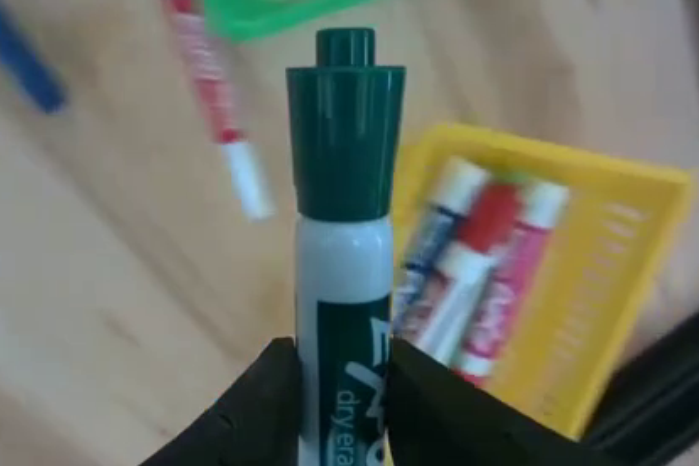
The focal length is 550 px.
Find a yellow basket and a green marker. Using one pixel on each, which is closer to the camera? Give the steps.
Yellow basket: pixel (613, 235), depth ≈ 21.1 cm
Green marker: pixel (343, 92), depth ≈ 7.7 cm
Depths: 7.7 < 21.1
Answer: green marker
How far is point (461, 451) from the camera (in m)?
0.067
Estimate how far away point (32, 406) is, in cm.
21.5
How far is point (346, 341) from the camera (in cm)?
8.7
